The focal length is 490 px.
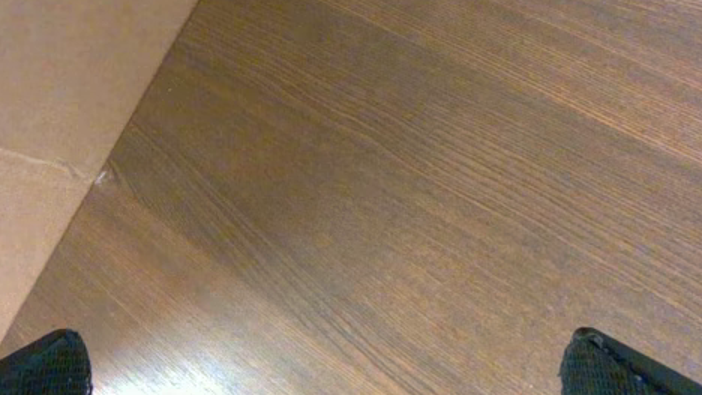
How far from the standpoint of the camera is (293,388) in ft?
1.418

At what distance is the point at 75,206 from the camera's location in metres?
0.530

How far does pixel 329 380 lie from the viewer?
0.424 meters

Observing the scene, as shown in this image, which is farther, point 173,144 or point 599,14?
point 173,144

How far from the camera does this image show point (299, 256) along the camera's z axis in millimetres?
449

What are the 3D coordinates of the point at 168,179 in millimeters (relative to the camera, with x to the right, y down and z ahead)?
(-191, -19, 502)

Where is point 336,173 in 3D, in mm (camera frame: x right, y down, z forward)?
(-14, -22, 451)

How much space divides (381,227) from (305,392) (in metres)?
0.158

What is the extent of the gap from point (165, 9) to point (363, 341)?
1.287 ft

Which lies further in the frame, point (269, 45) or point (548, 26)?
point (269, 45)

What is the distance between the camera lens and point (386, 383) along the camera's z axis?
1.348 feet

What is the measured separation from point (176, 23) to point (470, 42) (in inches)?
12.42

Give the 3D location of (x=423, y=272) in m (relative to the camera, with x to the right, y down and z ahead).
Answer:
(0.061, 0.063, 0.416)

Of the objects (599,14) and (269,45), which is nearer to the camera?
(599,14)

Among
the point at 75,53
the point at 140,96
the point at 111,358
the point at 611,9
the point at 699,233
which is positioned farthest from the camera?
the point at 140,96

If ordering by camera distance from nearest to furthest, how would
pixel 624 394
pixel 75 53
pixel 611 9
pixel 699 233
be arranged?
pixel 624 394, pixel 699 233, pixel 611 9, pixel 75 53

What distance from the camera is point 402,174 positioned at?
43.4cm

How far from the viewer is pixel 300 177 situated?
0.461 metres

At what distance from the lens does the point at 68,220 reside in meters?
0.531

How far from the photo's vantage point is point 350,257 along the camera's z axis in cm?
43.5

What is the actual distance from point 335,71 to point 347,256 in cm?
17.7

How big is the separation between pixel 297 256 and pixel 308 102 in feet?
0.483

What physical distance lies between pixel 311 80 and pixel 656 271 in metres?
0.332
